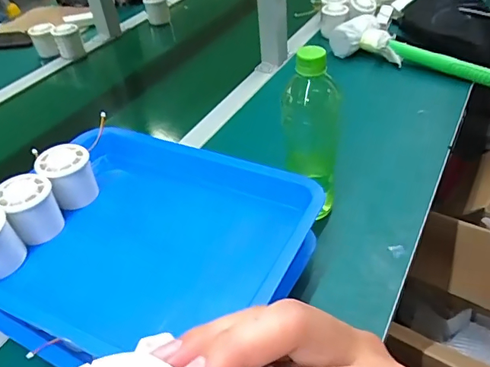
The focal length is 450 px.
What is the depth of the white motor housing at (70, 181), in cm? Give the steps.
Edges: (58, 144), (75, 210)
True size ≈ 7.6 cm
Size in pixels = √((75 − 58)² + (210 − 144)²) = 68 px
Depth = focal length × true size ÷ size in pixels = 450 × 7.6 ÷ 68 = 50.3 cm
